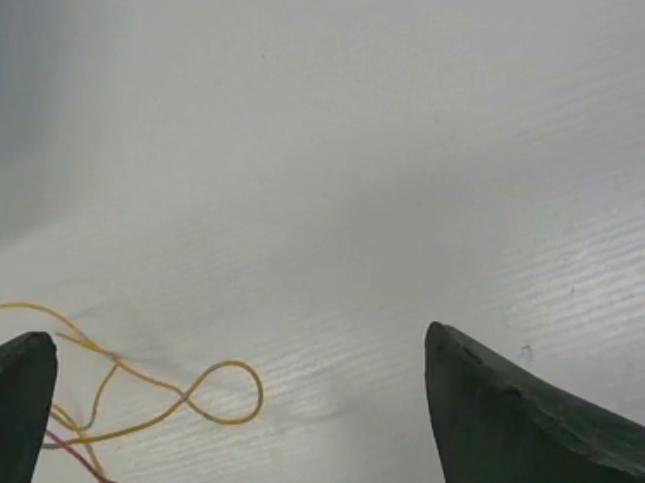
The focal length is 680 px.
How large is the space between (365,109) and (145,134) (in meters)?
0.098

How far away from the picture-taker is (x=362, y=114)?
0.270 m

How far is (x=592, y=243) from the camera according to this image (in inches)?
9.34

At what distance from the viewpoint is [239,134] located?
0.283 metres

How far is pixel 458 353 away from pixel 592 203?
0.136 meters

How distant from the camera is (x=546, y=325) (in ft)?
0.771

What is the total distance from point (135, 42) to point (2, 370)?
228 mm

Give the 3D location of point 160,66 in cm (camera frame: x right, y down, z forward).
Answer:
(-7.3, -7.9, 30.1)

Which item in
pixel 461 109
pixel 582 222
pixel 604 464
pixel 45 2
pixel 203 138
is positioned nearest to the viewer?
pixel 604 464

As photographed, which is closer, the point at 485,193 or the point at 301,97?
the point at 485,193

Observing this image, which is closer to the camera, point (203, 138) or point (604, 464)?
point (604, 464)

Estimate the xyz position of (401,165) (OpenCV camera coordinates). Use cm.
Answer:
(2.9, -2.8, 26.1)

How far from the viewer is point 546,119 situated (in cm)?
25.1

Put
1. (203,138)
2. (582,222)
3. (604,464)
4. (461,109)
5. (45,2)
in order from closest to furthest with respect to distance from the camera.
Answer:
(604,464) < (582,222) < (461,109) < (203,138) < (45,2)

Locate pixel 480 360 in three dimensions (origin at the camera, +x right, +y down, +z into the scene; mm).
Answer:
(28, 21, 122)

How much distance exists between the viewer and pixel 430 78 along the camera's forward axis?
266 millimetres

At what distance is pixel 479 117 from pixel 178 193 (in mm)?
124

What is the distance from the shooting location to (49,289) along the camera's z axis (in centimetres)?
29.1

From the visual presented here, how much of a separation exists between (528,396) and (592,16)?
0.195 meters

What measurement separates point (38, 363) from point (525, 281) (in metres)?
0.167

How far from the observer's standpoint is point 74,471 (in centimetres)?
26.8

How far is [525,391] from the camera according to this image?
106 millimetres

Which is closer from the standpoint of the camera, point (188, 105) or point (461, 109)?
point (461, 109)
